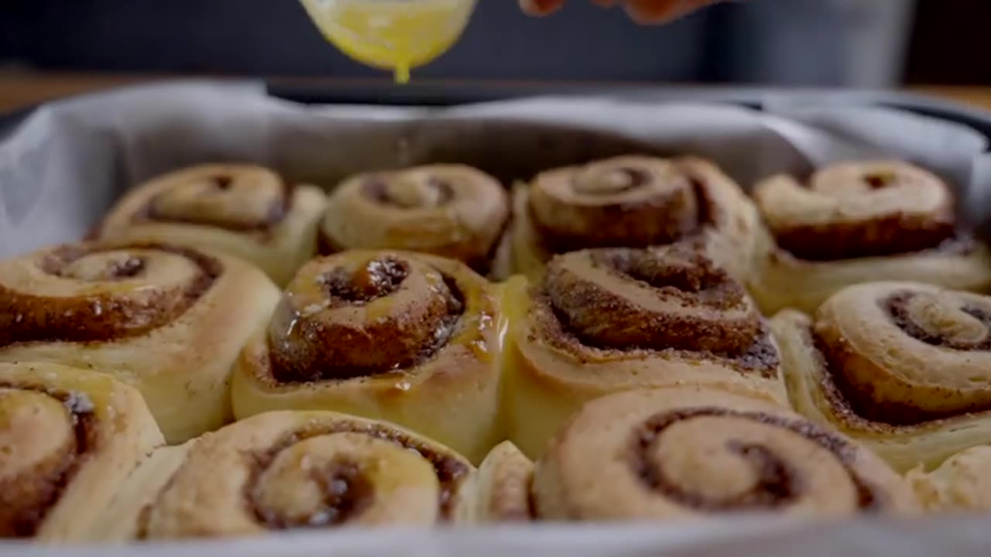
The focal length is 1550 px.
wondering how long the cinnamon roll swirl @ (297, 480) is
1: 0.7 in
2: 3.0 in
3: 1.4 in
2

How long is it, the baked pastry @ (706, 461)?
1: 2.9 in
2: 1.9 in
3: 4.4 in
1

